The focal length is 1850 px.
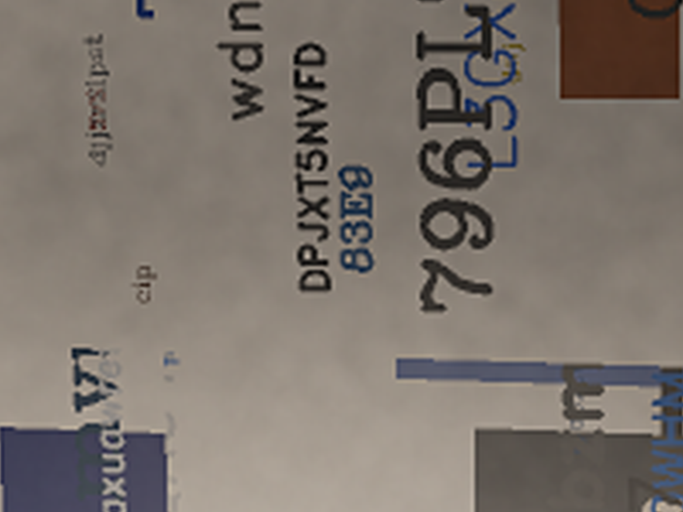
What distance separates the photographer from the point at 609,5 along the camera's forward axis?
13.3cm

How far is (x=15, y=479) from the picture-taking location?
0.152 meters

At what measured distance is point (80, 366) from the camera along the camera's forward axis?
14.9 cm

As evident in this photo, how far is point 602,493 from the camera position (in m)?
0.140

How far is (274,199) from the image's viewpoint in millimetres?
142

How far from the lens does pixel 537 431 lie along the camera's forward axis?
140 mm

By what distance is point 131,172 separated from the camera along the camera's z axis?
14.5cm
